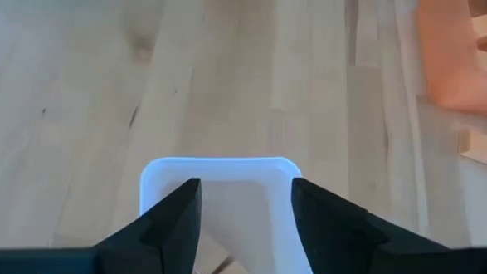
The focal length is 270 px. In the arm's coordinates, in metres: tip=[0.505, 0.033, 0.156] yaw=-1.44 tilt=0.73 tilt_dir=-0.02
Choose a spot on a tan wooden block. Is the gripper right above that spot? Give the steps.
Tan wooden block: pixel (473, 139)
Spot straight below the gripper: (211, 225)
Error right in the image ≈ 0.318 m
Error up in the image ≈ 0.102 m
Image right, in the arm's axes = (cos(yaw), sin(yaw)) = (cos(-1.44), sin(-1.44)) = (0.130, -0.991)
Image up, in the arm's axes = (-sin(yaw), cos(yaw)) = (0.991, 0.130)
Move = error right * image right + error up * image up = 0.318 * (0.130, -0.991) + 0.102 * (0.991, 0.130) = (0.142, -0.302) m
Target = tip + move = (0.505, 0.033) + (0.142, -0.302) = (0.647, -0.269) m
Length of the move = sqrt(0.142^2 + (-0.302)^2) = 0.334 m
Lined up (within 0.02 m)? 0.334 >= 0.02, so no
